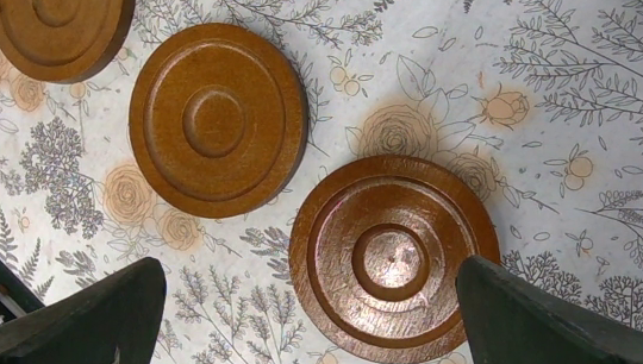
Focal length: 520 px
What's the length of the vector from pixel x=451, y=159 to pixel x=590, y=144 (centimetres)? around 6.3 cm
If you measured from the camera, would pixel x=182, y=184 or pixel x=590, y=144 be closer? pixel x=590, y=144
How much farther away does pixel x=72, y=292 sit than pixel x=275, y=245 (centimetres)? around 4.8 cm
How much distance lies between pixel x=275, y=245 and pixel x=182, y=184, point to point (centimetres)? around 6.6 cm
